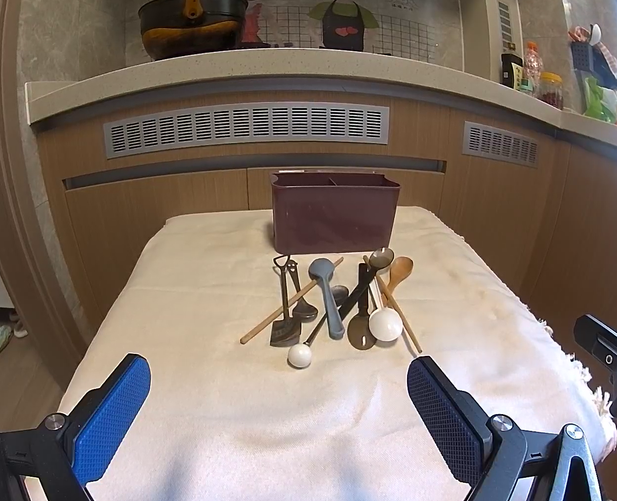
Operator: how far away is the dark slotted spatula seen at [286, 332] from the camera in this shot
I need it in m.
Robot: Approx. 0.296 metres.
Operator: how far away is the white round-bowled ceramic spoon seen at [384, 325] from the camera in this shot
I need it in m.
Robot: Approx. 0.285 metres.
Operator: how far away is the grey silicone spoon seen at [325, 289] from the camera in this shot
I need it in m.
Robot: Approx. 0.353 metres.
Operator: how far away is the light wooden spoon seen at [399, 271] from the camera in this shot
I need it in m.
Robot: Approx. 0.399 metres.
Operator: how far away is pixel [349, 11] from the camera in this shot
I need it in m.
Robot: Approx. 0.883 metres.
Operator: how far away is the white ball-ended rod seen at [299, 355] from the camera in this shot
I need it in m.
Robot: Approx. 0.254 metres.
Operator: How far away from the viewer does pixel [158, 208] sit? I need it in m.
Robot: Approx. 0.587 metres.
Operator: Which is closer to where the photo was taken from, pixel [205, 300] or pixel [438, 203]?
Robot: Pixel [205, 300].
